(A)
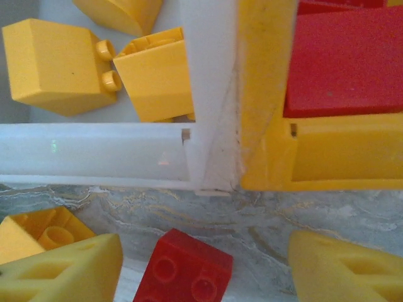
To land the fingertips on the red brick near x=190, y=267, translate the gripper 0.6 cm to the left, 0.6 cm down and 0.6 cm back.
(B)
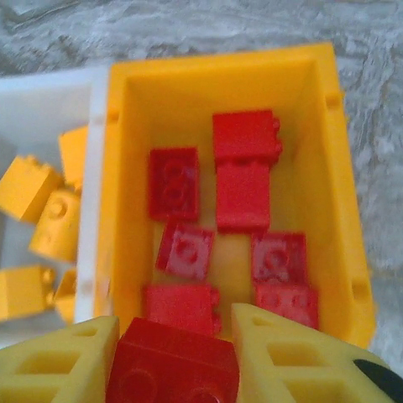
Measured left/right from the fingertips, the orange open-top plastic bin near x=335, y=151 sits 7.8 cm to the right.
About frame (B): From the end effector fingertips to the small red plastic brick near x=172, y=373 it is 1.9 cm.
